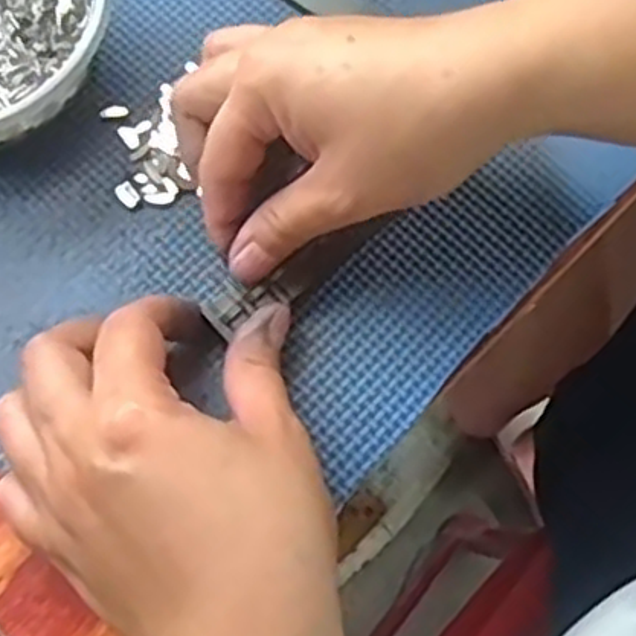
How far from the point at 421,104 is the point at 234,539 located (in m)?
0.13

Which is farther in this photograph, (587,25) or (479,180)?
(479,180)

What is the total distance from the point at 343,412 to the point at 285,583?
86 mm

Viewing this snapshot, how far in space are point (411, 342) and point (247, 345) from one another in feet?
0.21

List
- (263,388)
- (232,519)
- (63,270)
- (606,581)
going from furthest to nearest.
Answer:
(606,581)
(63,270)
(263,388)
(232,519)

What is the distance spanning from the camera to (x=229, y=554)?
0.837 feet

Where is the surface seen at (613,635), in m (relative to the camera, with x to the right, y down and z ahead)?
(0.120, 0.128, 0.382)

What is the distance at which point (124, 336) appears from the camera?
0.934 ft

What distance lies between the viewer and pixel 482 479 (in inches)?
43.00

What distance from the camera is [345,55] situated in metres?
0.28

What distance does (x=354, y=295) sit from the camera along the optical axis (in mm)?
344

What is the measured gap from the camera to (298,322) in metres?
0.34

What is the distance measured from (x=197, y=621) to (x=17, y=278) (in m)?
0.15

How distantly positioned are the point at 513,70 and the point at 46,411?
0.562 ft

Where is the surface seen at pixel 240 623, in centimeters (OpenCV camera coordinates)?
(-2.1, 8.1, 25.2)

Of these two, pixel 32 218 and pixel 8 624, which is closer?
pixel 8 624

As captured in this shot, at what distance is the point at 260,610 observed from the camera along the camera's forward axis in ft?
0.82

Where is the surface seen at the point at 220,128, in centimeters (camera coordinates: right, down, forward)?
(-3.1, -6.1, 30.0)

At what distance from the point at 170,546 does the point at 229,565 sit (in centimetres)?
1.8

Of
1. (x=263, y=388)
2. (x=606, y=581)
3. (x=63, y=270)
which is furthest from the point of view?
(x=606, y=581)

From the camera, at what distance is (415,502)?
108.0cm

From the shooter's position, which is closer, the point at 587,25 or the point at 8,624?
the point at 587,25

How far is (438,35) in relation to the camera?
0.28 metres
